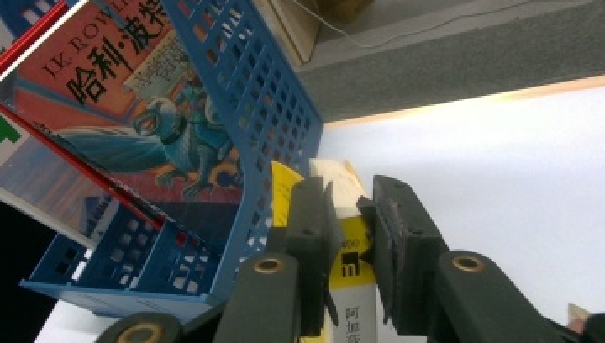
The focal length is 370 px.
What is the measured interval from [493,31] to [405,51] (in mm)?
333

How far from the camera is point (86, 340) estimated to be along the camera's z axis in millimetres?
414

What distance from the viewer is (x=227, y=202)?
370 mm

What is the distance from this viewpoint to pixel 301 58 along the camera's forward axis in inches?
70.96

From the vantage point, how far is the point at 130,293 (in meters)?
0.288

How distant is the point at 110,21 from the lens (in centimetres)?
27.8

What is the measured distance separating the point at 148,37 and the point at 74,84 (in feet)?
0.235

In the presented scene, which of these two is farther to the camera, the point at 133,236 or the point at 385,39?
the point at 385,39

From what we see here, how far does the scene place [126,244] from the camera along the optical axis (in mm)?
386

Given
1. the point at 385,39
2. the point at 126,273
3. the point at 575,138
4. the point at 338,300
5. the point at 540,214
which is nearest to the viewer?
the point at 338,300

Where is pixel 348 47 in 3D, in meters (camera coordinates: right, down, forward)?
(0.219, -0.579, 1.722)

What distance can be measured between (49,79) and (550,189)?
0.377 metres

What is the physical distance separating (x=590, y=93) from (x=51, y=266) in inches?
22.22

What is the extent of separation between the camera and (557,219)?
0.885 ft

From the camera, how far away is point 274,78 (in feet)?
1.201

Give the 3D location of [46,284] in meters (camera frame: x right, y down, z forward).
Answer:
(-0.242, 0.108, 0.349)

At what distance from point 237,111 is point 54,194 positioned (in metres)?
0.186

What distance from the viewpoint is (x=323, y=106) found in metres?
1.558

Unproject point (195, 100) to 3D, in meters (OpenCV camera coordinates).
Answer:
(-0.097, -0.065, 0.338)

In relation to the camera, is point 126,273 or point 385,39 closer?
point 126,273

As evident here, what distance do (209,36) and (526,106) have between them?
29.9 cm

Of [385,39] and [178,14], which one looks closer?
[178,14]

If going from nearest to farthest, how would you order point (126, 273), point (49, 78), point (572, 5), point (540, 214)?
point (49, 78) < point (540, 214) < point (126, 273) < point (572, 5)
